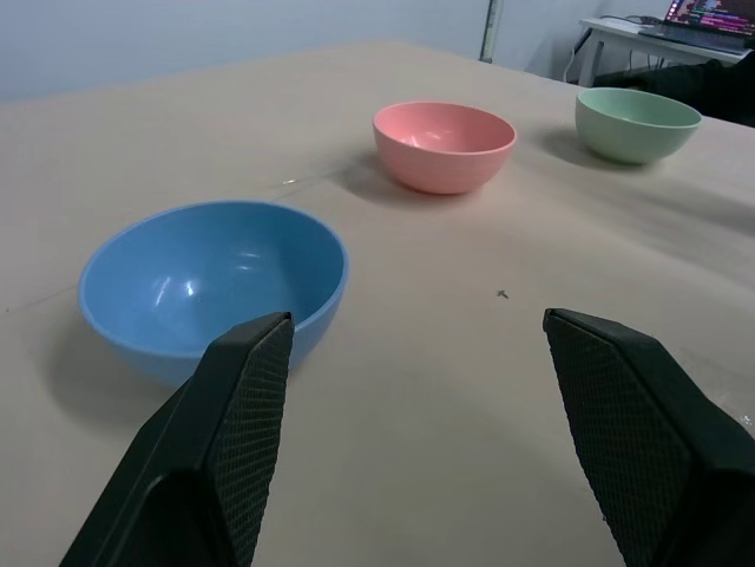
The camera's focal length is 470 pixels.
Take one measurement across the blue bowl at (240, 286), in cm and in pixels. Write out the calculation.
Physical size ≈ 12.4 cm
Edge pixels: (83, 312), (347, 269)
Size in pixels = sqrt((347 - 83)^2 + (312 - 269)^2) = 267 px
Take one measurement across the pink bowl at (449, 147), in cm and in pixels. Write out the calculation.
Physical size ≈ 11.2 cm
Edge pixels: (378, 147), (512, 147)
Size in pixels = 512 - 378 = 134 px
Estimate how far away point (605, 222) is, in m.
0.40
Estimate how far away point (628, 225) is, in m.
0.40
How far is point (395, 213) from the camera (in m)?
0.39
